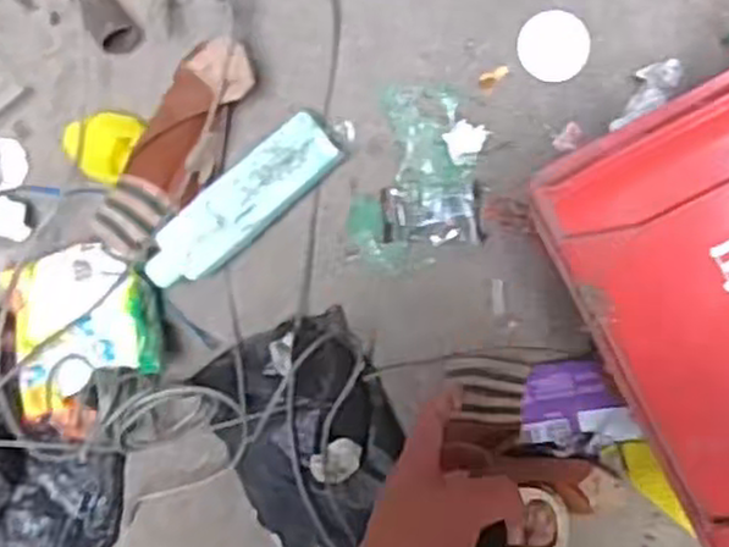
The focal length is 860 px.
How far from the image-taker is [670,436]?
0.536 meters

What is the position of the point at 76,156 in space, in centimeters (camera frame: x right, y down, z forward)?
(-26.2, -11.4, 86.2)

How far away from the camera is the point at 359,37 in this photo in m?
0.795

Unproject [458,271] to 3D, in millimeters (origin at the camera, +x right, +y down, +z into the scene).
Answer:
(90, -3, 798)

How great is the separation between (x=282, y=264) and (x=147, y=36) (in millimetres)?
250

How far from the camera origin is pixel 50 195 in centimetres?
91.3

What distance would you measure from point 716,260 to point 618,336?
78 mm

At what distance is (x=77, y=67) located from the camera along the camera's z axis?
2.913ft

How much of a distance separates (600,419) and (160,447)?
1.418ft

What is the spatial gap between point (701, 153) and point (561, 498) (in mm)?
413

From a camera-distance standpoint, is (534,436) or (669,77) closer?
(669,77)

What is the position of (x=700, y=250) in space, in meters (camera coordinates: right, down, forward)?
(0.208, -0.013, 0.506)

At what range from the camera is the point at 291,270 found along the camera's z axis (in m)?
0.850

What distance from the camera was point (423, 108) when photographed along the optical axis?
30.94 inches

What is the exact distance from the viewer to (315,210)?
0.832m

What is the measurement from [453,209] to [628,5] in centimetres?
24.1

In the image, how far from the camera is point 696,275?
0.511 meters

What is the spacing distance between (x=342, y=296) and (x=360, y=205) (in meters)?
0.088

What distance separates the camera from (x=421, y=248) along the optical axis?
2.647 ft
